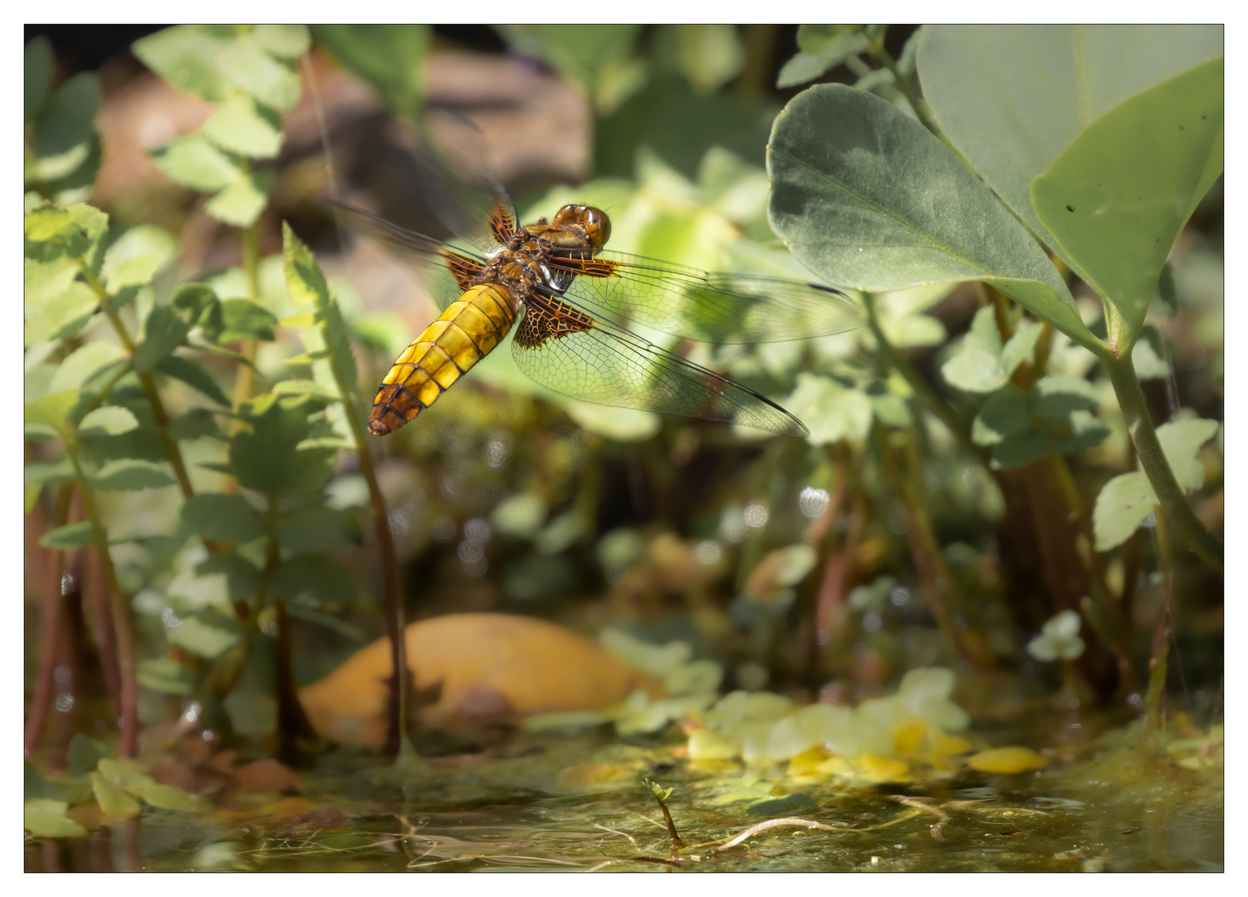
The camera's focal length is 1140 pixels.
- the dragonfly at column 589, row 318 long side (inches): 2.7
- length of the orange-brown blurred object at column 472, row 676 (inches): 2.1
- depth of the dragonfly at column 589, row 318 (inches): 5.7
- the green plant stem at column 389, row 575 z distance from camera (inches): 5.9
